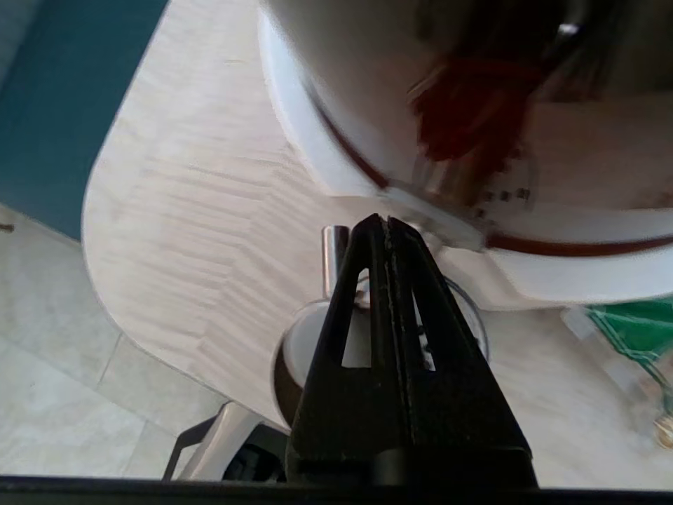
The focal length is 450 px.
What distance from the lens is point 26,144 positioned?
85.8cm

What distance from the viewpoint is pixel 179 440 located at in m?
0.969

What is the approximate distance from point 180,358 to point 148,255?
0.103 m

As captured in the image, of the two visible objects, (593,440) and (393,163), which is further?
(593,440)

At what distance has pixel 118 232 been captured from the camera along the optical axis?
17.42 inches

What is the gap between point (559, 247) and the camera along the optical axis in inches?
5.21

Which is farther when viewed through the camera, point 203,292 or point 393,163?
point 203,292

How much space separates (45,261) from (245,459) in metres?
0.985

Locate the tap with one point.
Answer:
(334, 252)

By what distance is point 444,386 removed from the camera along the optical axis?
0.079 m

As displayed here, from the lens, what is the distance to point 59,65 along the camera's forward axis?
34.11 inches

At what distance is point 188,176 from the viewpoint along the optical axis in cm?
43.2

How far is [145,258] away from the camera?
0.431 m

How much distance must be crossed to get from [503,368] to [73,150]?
82.7cm

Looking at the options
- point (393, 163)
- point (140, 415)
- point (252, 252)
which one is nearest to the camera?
point (393, 163)

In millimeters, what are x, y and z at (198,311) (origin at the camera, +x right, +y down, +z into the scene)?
(-125, 54, 410)

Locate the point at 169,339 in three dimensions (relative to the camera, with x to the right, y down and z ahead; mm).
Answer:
(-154, 80, 414)

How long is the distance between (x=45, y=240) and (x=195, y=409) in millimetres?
743
